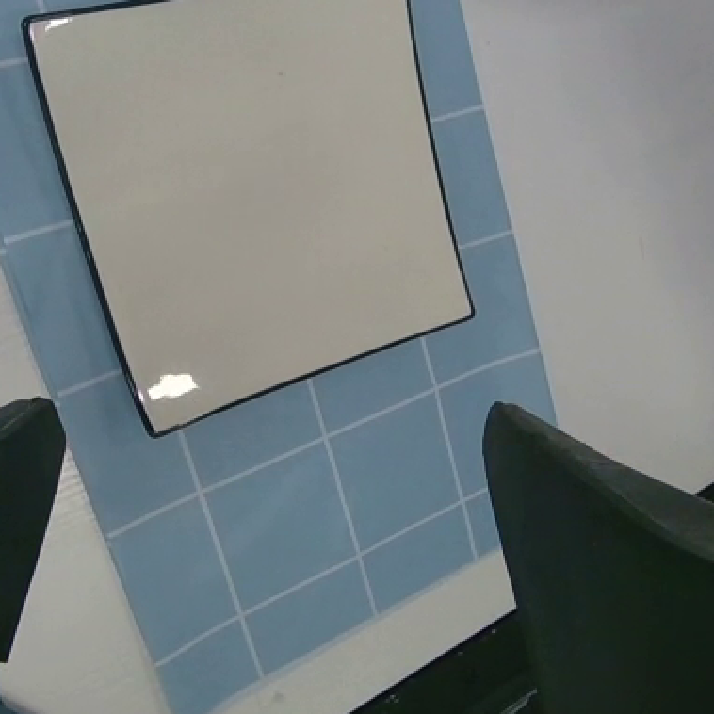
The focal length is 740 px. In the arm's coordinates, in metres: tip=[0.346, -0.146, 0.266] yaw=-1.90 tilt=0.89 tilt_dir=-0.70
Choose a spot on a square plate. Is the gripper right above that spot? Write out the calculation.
Square plate: at (240, 134)
Going straight down, the gripper lands at: (86, 325)
Gap right in the image: about 0.080 m
Gap up in the image: about 0.102 m
Image right, in the arm's axes = (cos(yaw), sin(yaw)) = (cos(-1.90), sin(-1.90)) = (-0.323, -0.946)
Image up, in the arm's axes = (-sin(yaw), cos(yaw)) = (0.946, -0.323)
Move = gap right * image right + gap up * image up = 0.080 * (-0.323, -0.946) + 0.102 * (0.946, -0.323) = (0.071, -0.109) m
Target = tip + move = (0.346, -0.146) + (0.071, -0.109) = (0.417, -0.255) m
Distance to move = sqrt(0.071^2 + (-0.109)^2) = 0.130 m
Lined up (within 0.02 m)? 0.130 >= 0.02, so no
